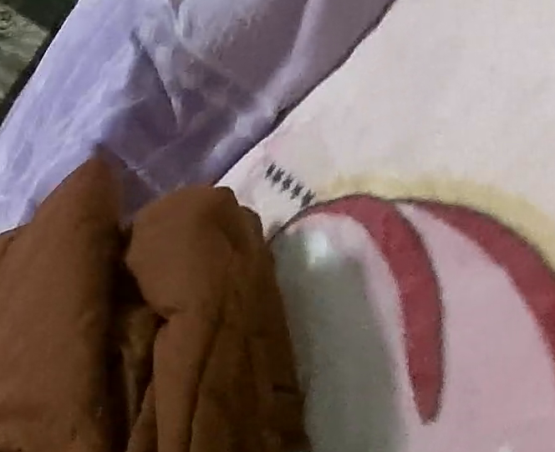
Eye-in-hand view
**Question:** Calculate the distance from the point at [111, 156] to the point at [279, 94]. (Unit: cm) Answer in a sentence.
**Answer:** distance from the point at [111, 156] to the point at [279, 94] is roughly 11 cm

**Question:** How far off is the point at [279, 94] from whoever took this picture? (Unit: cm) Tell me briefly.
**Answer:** The point at [279, 94] is at a depth of 34 cm.

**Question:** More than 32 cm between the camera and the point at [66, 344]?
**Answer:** No.

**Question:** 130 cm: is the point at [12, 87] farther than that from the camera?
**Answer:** Yes.

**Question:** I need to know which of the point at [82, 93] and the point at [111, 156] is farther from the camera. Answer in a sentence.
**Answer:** As for the point at [82, 93] and the point at [111, 156], the farther away is the point at [82, 93].

